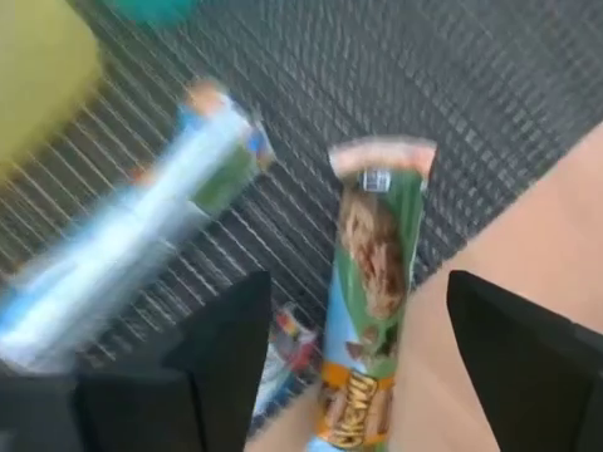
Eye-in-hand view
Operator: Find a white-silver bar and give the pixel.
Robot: <130, 256>
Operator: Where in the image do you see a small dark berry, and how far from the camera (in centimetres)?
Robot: No small dark berry visible.
